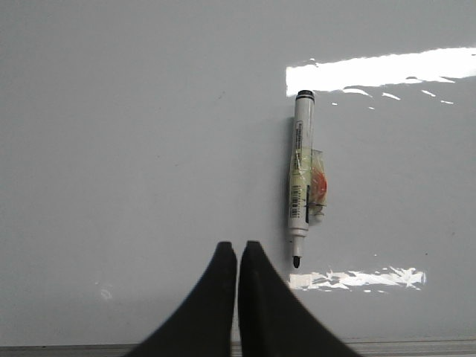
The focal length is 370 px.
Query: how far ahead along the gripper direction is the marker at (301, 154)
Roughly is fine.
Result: 16 cm
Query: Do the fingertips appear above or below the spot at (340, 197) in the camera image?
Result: Below
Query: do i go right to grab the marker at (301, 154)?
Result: Yep
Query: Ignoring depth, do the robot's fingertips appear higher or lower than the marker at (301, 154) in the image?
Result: Lower
